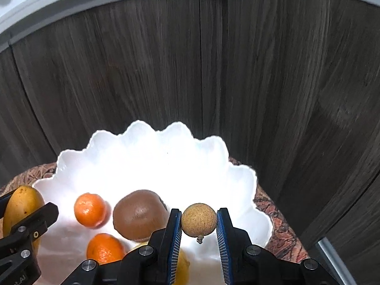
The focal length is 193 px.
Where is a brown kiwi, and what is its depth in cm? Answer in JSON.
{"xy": [140, 217], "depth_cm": 17.9}
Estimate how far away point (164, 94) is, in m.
0.41
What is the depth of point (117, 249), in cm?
16.3
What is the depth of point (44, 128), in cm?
33.1
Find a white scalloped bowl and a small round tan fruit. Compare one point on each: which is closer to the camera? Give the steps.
White scalloped bowl: pixel (164, 148), depth ≈ 26.4 cm
Small round tan fruit: pixel (198, 219), depth ≈ 11.1 cm
Depths: 11.1 < 26.4
Closer: small round tan fruit
